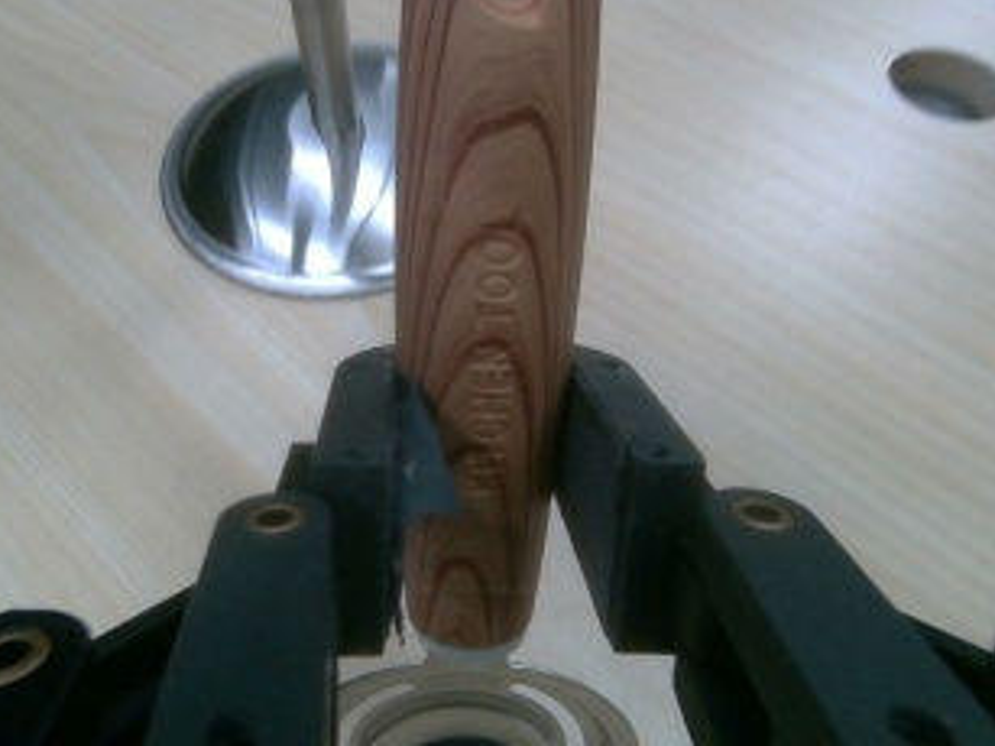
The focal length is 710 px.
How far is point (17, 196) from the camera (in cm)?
28.9
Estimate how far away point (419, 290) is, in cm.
8.9
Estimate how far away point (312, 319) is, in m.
0.249
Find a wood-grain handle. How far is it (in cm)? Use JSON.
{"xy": [497, 50], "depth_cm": 7.6}
